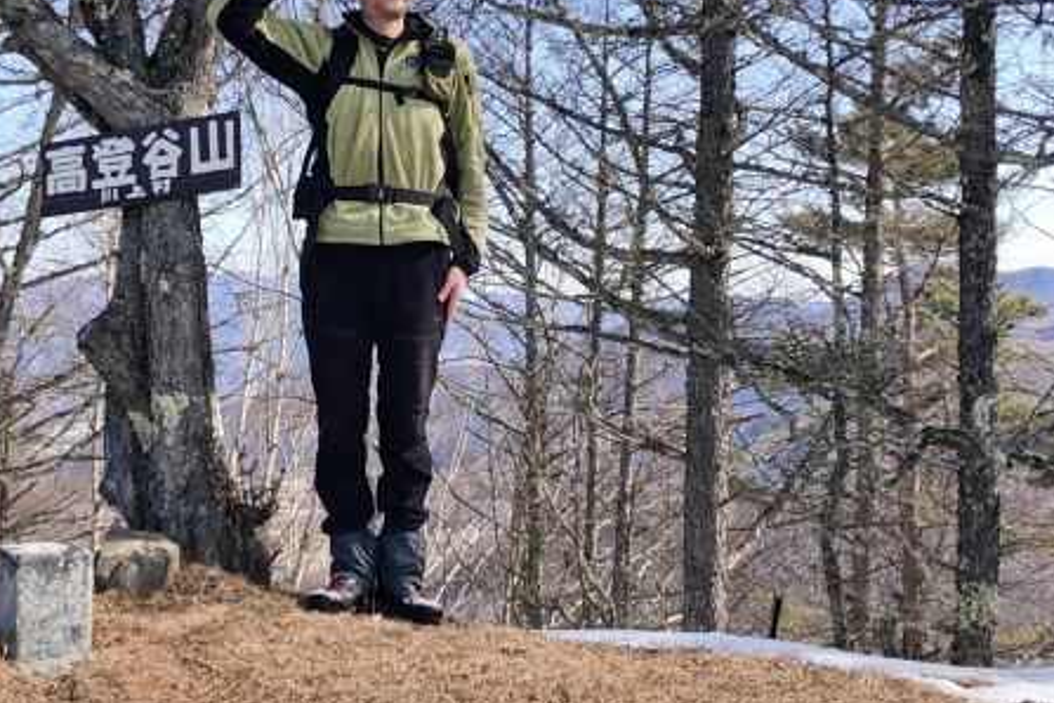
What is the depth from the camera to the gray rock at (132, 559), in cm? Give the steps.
Edge pixels: (94, 563), (181, 563)
Real size across the line of sight ≈ 33.0 cm
Size in the image = 181 − 94 = 87 px
Focal length ≈ 1050 px
Depth = focal length × real size / size in the image = 1050 × 33.0 / 87 = 398.3 cm
